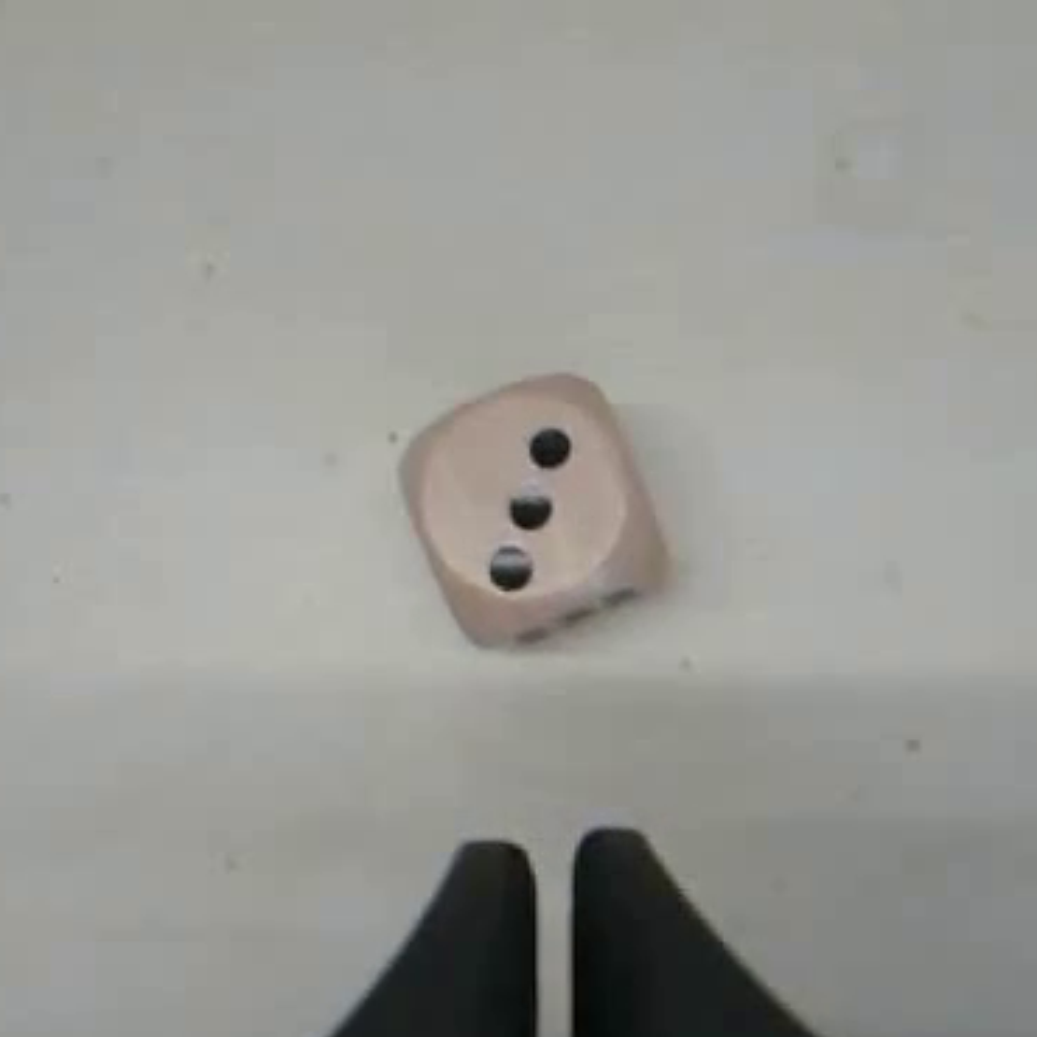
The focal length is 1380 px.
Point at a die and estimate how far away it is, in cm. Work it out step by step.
Pixel: (528, 497)
Opposite edges: (483, 395), (578, 617)
Span in the image = sqrt((578 - 483)^2 + (617 - 395)^2) = 241 px
Actual span: about 3.0 cm
Depth = focal length * actual span / span in the image = 1380 * 3.0 / 241 = 17.2 cm
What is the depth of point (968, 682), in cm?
19.1
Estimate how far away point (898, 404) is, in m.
0.195
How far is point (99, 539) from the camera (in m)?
0.209
